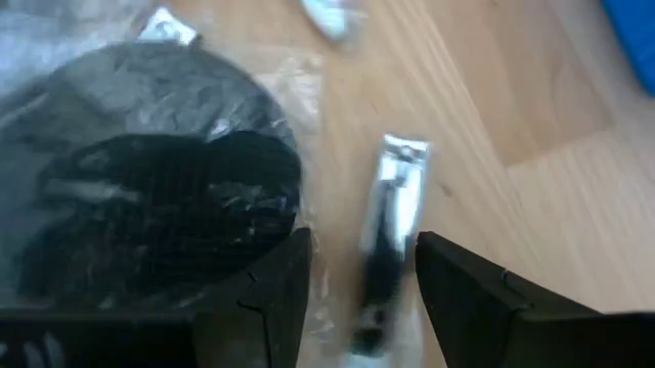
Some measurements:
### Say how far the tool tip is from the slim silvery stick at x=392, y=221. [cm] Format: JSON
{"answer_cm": 1.2}

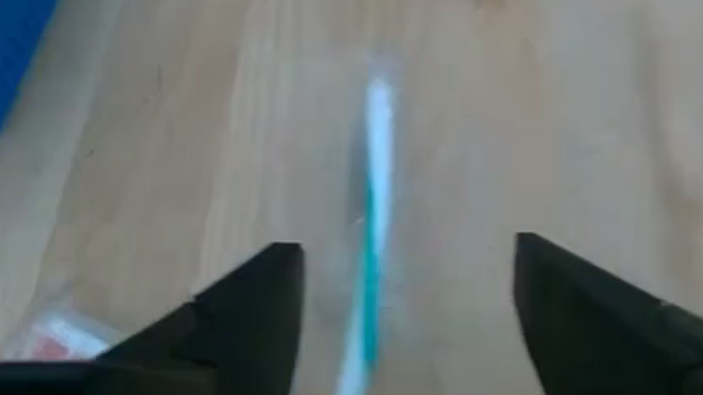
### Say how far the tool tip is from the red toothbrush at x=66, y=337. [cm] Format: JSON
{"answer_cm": 11.0}

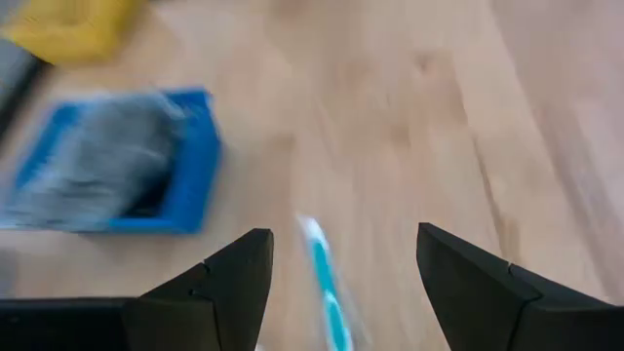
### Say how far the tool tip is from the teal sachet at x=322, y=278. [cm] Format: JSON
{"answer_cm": 12.0}

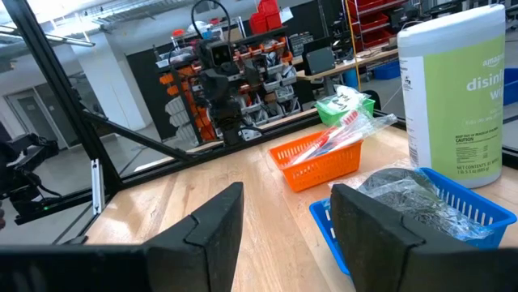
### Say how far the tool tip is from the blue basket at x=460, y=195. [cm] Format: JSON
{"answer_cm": 25.0}

